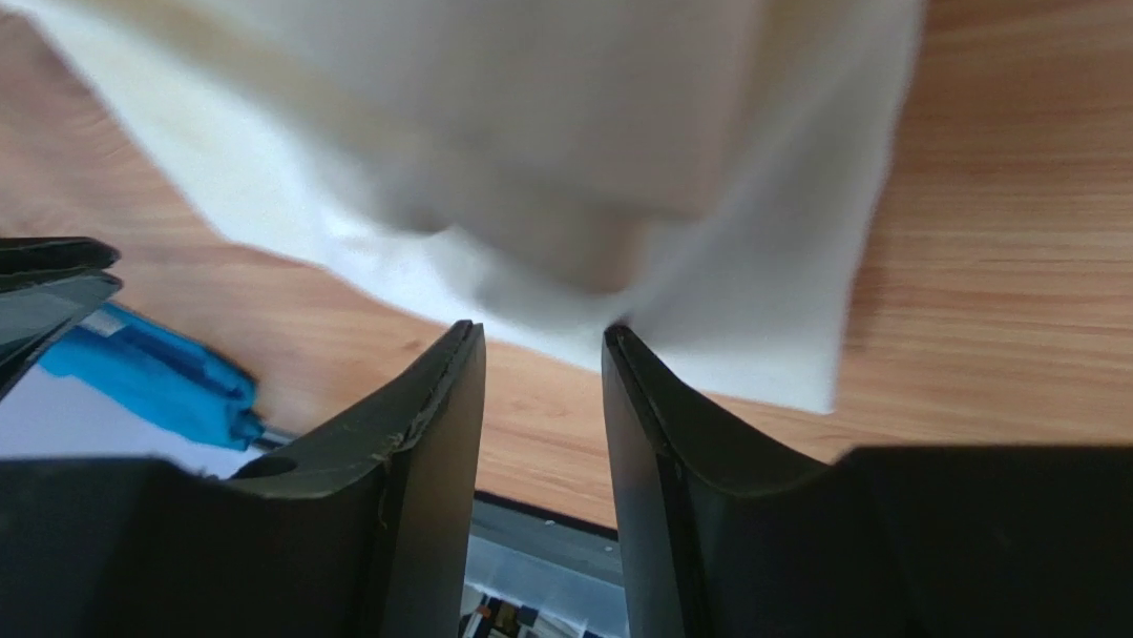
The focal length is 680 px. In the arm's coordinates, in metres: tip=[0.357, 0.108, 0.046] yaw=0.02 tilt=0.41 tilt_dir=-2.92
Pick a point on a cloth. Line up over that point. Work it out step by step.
Cloth: at (529, 93)
Spot straight below the gripper: (582, 243)
Offset right in the picture ≈ -0.013 m
Offset up in the picture ≈ 0.041 m
Picture right, in the arm's axes = (cos(yaw), sin(yaw)) = (cos(0.02), sin(0.02)) = (1.000, 0.020)
Picture up, in the arm's axes = (-sin(yaw), cos(yaw)) = (-0.020, 1.000)
Move = offset right × picture right + offset up × picture up = -0.013 × (1.000, 0.020) + 0.041 × (-0.020, 1.000) = (-0.014, 0.041) m
New position = tip + move = (0.357, 0.108) + (-0.014, 0.041) = (0.343, 0.149) m
Distance to move = √((-0.014)² + 0.041²) = 0.043 m
Already lined up (within 0.02 m)? 0.043 ≥ 0.02, so no
